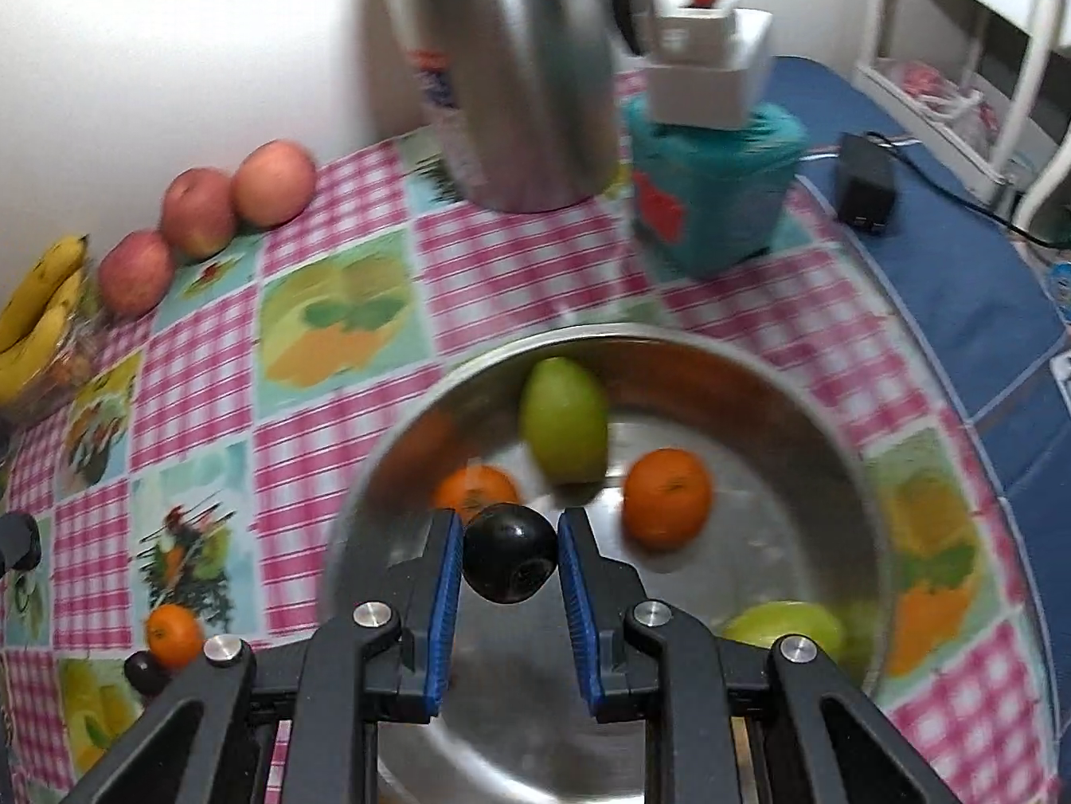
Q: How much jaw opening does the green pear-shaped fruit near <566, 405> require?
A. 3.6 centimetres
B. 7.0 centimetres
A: A
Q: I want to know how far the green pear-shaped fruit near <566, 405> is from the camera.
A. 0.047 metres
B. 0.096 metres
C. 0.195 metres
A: C
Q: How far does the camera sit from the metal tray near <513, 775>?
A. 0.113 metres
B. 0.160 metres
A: B
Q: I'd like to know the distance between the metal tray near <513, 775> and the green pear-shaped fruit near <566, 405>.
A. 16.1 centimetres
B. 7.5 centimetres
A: A
